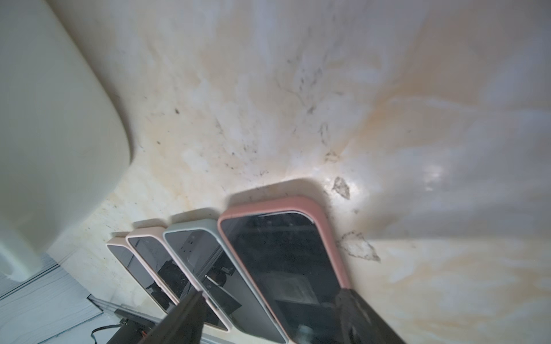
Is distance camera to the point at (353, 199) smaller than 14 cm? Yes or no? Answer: Yes.
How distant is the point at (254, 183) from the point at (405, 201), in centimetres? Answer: Around 7.6 cm, point to point.
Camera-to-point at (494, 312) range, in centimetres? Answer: Roughly 9.6 cm.
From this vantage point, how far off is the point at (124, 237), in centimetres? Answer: 23.3 cm, roughly.
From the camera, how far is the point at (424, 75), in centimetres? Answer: I'd say 6.2 cm.
